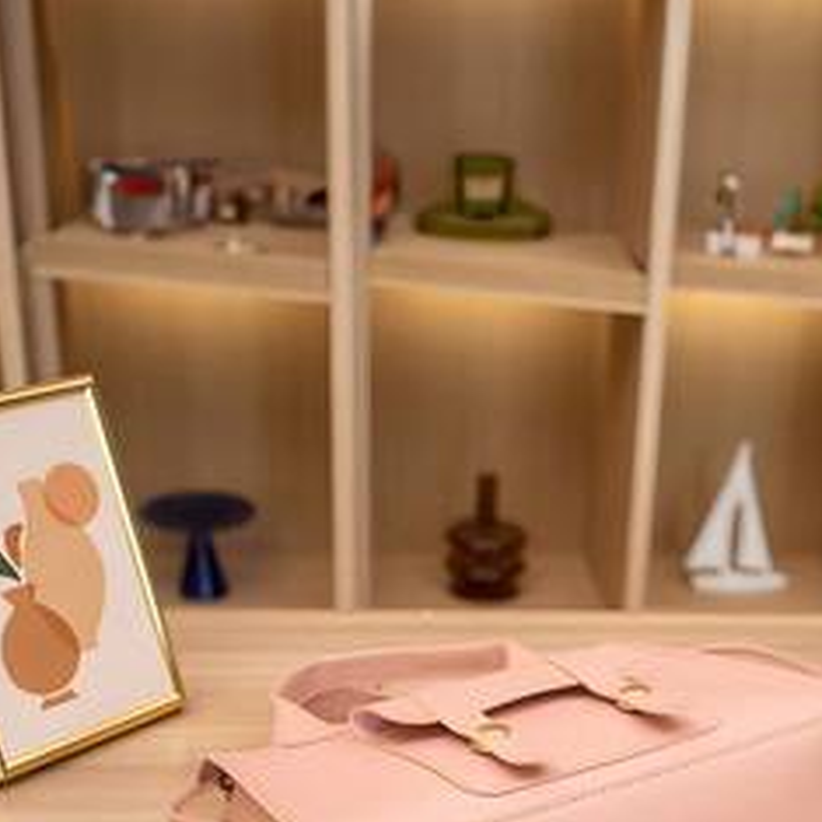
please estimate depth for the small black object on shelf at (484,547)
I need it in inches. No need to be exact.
88
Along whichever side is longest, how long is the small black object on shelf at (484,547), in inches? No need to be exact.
5
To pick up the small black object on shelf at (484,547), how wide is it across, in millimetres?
73
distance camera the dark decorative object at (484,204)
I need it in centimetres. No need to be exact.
217
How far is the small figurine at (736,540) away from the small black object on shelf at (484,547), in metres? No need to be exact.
0.28
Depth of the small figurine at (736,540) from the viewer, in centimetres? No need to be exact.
233
